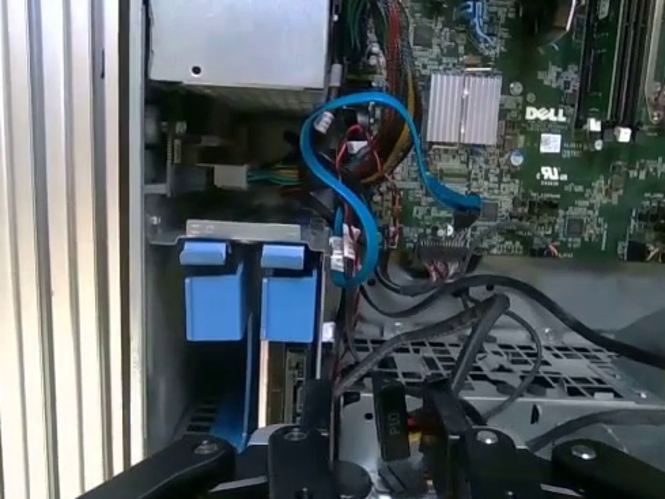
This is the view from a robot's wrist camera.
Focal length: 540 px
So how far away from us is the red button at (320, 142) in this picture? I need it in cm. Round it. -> There isn't a red button in this view.
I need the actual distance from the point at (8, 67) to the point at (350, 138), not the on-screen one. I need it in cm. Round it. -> 23 centimeters
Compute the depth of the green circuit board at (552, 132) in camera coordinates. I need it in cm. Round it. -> 34 centimeters
